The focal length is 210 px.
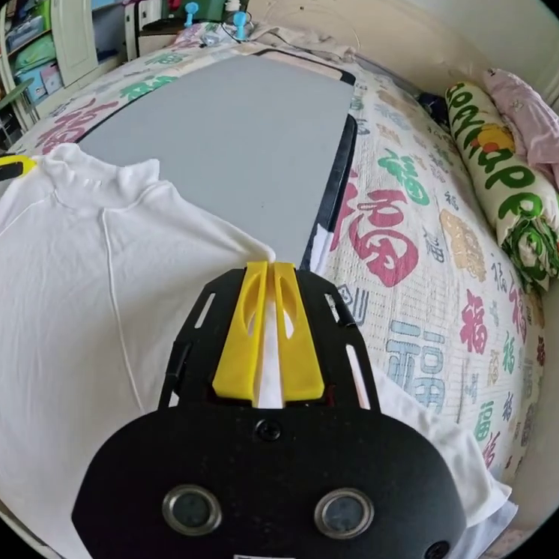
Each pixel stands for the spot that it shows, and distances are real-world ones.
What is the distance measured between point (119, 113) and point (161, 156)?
0.249 m

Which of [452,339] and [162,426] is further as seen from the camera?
[452,339]

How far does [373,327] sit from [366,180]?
0.279m

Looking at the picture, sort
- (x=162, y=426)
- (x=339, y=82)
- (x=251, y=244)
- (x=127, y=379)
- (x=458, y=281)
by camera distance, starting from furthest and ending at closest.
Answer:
(x=339, y=82), (x=458, y=281), (x=251, y=244), (x=127, y=379), (x=162, y=426)

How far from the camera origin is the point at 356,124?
450 millimetres

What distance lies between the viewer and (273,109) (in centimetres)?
37.9

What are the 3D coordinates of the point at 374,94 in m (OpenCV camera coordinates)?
(0.401, -0.753, 0.620)

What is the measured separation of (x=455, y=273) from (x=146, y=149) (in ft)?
2.061

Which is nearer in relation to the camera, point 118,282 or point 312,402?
point 312,402

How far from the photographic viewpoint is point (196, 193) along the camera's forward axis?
26.0 cm

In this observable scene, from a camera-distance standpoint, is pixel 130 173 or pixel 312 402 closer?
pixel 312 402

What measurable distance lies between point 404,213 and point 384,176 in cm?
9.8

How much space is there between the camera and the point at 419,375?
0.839ft

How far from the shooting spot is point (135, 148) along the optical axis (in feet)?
0.886

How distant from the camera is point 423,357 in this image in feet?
0.875

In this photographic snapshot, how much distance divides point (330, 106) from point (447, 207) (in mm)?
411

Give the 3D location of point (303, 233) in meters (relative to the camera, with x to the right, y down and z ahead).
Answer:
(0.031, -0.060, 0.272)

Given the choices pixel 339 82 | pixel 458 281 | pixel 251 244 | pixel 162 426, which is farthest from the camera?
pixel 339 82

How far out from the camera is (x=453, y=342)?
292mm

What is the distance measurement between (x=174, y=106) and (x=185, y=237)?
362 millimetres

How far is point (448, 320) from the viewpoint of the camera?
304mm

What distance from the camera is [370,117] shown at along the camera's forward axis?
504 mm

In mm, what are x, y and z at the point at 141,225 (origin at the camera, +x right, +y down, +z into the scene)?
(-162, -62, 213)
